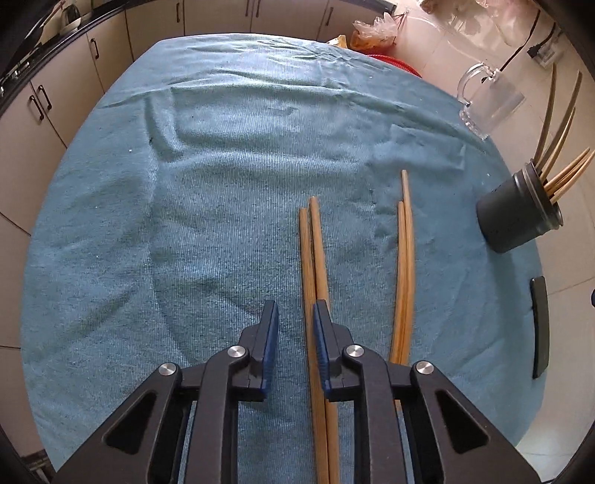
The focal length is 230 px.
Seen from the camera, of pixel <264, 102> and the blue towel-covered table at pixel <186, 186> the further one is pixel <264, 102>.
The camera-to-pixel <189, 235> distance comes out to thirteen centimetres.
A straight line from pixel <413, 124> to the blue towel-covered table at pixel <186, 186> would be twenty-seven centimetres long.
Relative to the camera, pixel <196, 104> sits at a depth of seventeen centimetres.
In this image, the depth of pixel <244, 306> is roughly thirteen centimetres.
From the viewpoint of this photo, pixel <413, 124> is twenty-three centimetres away.
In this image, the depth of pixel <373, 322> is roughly fourteen centimetres.
